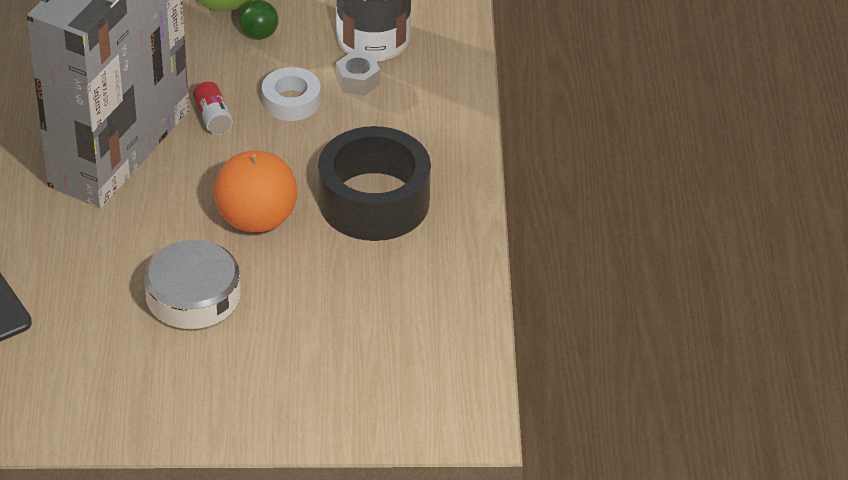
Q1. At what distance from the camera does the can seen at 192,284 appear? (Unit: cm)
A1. Its depth is about 217 cm.

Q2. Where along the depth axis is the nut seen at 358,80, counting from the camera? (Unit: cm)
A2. Roughly 238 cm.

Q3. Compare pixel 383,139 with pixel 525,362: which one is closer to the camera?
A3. Pixel 383,139 is nearer.

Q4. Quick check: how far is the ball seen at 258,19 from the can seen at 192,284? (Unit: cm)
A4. Around 37 cm.

